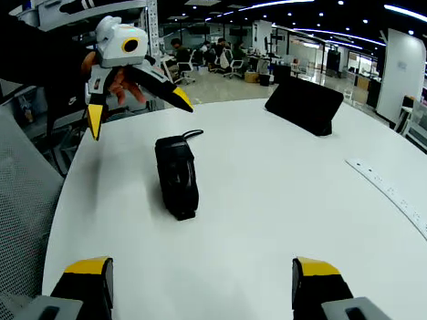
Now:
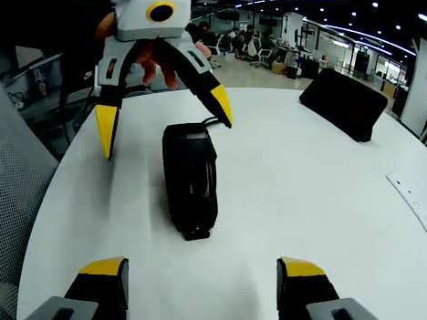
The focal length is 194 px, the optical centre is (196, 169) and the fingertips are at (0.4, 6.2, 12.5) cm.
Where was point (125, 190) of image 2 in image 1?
[127, 194]
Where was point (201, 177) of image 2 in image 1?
[185, 172]
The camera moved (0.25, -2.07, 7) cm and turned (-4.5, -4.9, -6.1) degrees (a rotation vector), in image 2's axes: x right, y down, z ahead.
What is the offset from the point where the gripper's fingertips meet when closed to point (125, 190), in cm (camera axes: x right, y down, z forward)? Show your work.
In image 1: (127, 194)
Lens distortion: small
With the camera's turn undone = (127, 194) rotated by (4.5, 4.9, 6.1) degrees = (144, 172)
Shift in x = 144 - 125 = 19 px
Pixels from centre = 144 - 196 = -52 px
Depth = (focal length * move right - pixels from centre * move ahead) / shift = (194 * 0.25 - (-52) * 7) / 19 = (48.5 - (-364)) / 19 = 412.5 / 19 = 21.7 cm
Right of the camera ≈ -8.4 cm
Down from the camera ≈ 2.4 cm
From the fingertips = (right, down, depth) - fingertips = (-8.4, 2.4, 21.7) - (0.4, 6.2, 12.5) = (-8.8, -3.8, 9.2) cm
Between the fingers? no
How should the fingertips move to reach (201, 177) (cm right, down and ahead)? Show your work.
In image 1: (185, 172)
Lens distortion: small
With the camera's turn undone = (185, 172) rotated by (4.5, 4.9, 6.1) degrees = (202, 156)
Shift in y = 156 - 177 = -21 px
Pixels from centre = 156 - 169 = -13 px
Depth = (focal length * move down - pixels from centre * move ahead) / shift = (194 * (-2.07) - (-13) * 7) / (-21) = (-401.58 - (-91)) / (-21) = -310.58 / (-21) = 14.8 cm
Right of the camera = (x - centre x) * depth / focal length = (201 - 196) * 14.8 / 194 = 0.4 cm
Down from the camera = (y - centre y) * depth / focal length = (177 - 169) * 14.8 / 194 = 0.6 cm
From the fingertips = (right, down, depth) - fingertips = (0.4, 0.6, 14.8) - (0.4, 6.2, 12.5) = (0.0, -5.6, 2.3) cm
Between the fingers? no
